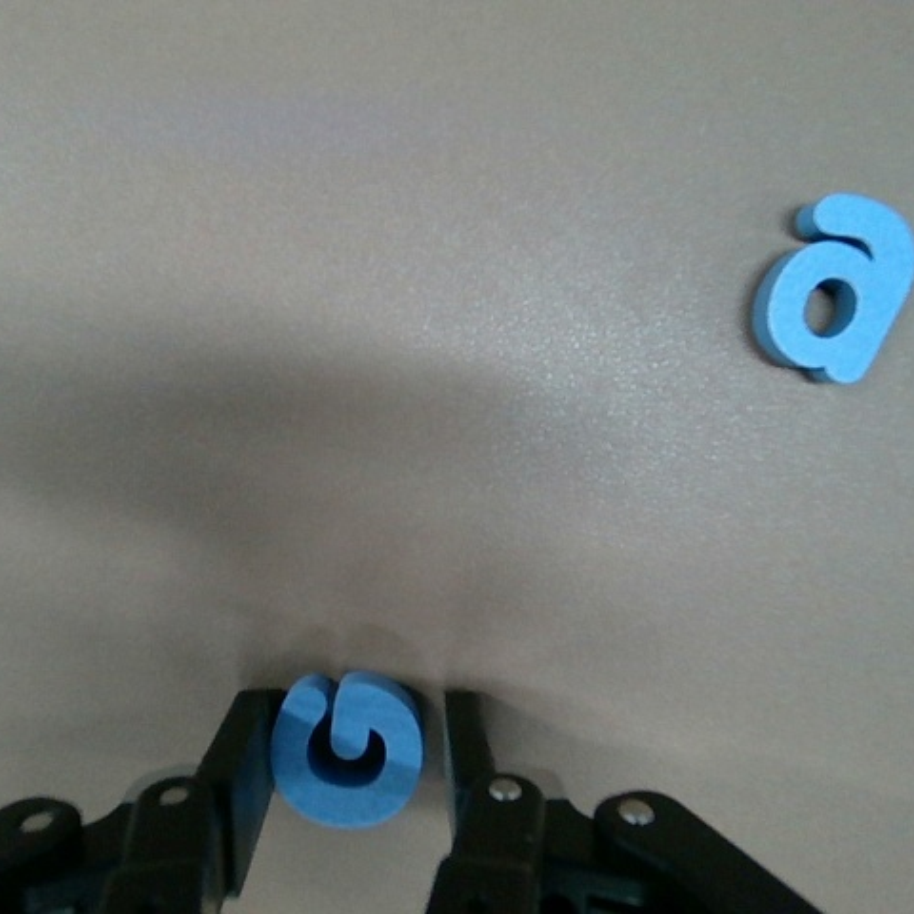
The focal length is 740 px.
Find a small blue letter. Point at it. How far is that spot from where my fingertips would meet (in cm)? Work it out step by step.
Where the fingertips would meet: at (355, 728), depth ≈ 16.4 cm
Small blue letter: at (859, 258), depth ≈ 13.8 cm
Ahead = object depth - fingertip depth = 13.8 - 16.4 = -2.6 cm
Right of the fingertips ≈ 9.7 cm
Down from the fingertips ≈ -9.8 cm
Straight-line distance = √(ahead² + right² + down²) = √((-2.6)² + 9.7² + (-9.8)²) = 14.0 cm
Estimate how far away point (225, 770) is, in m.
0.127
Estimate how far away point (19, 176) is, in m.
0.144
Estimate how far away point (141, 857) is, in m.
0.096
